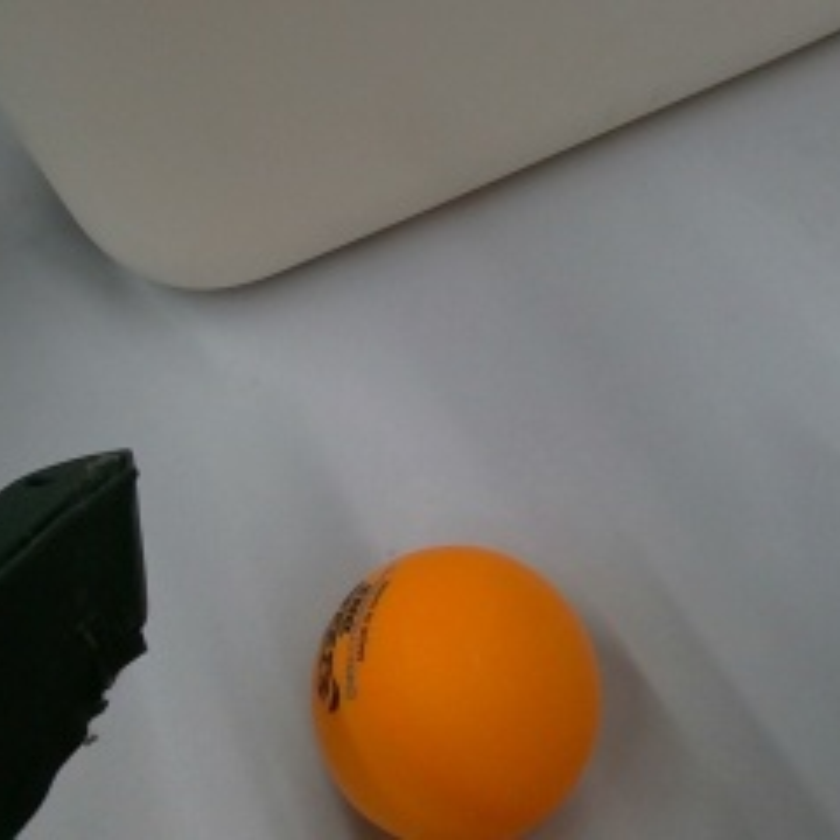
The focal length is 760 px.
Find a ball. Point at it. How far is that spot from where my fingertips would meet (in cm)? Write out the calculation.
Where the fingertips would meet: at (496, 464), depth ≈ 11.2 cm
Ball: at (456, 666), depth ≈ 9.3 cm
Forward = object depth − fingertip depth = 9.3 − 11.2 = -1.9 cm
Right of the fingertips ≈ -0.6 cm
Down from the fingertips ≈ 2.4 cm
Straight-line distance = √(forward² + right² + down²) = √((-1.9)² + (-0.6)² + 2.4²) = 3.1 cm
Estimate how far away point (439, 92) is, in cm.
15.4
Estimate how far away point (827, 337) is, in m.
0.160
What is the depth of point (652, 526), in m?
0.141
